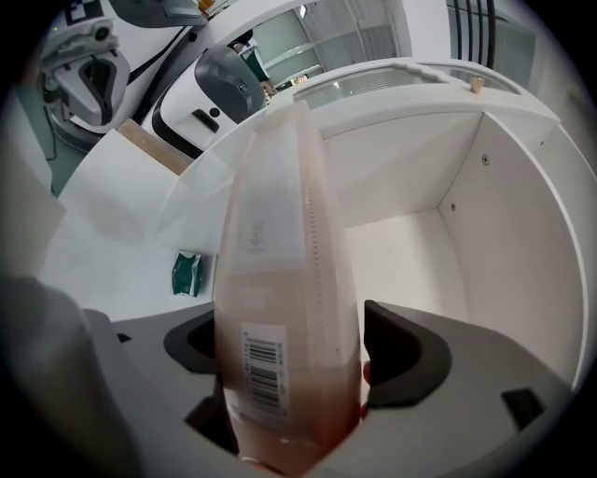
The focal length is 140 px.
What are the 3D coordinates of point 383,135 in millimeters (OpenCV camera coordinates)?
(91, -110, 120)

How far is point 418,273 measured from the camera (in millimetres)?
226

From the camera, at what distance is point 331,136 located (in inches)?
4.98

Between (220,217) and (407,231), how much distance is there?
0.386 metres

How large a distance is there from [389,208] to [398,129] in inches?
6.68

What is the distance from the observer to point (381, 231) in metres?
0.287

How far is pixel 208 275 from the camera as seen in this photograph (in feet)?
1.489

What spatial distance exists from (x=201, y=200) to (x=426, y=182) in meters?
0.378

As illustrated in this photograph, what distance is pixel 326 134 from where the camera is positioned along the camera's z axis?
0.125 m

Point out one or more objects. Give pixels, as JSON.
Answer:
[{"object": "box", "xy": [281, 309]}]

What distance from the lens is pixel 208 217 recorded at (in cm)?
25.1

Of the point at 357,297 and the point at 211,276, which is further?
the point at 211,276

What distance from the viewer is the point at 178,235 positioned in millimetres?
320

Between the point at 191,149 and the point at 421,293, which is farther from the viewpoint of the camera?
the point at 191,149

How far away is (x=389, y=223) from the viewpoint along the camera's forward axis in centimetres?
28.3

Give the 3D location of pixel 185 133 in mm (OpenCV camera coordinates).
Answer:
(-593, -534, 512)

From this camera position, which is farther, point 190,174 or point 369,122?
point 190,174

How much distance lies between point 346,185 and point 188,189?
20.26 inches
